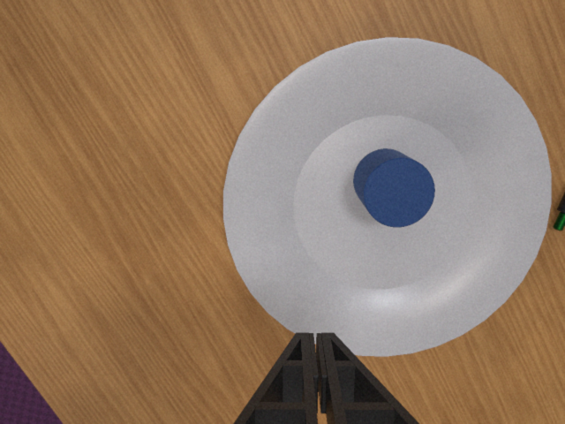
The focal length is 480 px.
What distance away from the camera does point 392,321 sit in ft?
0.95

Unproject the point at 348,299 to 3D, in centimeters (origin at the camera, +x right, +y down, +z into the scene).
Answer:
(4.0, 5.3, 29.1)

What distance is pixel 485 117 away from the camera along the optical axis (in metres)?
0.26

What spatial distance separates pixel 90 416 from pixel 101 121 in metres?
0.20

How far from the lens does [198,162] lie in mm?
277

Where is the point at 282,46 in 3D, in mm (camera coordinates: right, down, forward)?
(0, -91, 261)

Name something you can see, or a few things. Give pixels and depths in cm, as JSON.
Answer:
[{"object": "plate", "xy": [325, 224], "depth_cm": 28.2}, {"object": "cylinder", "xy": [394, 187], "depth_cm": 23.8}]

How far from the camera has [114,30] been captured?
0.849ft

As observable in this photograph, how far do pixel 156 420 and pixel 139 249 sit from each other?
122mm

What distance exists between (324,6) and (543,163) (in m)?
0.15

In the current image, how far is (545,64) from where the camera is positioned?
26.3 cm

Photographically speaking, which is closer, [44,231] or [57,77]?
[57,77]

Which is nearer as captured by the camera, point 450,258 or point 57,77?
point 57,77

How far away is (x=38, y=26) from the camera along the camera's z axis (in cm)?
25.8

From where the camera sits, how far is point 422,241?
0.28 m

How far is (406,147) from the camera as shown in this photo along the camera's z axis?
271 millimetres

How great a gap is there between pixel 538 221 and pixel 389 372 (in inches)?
5.17
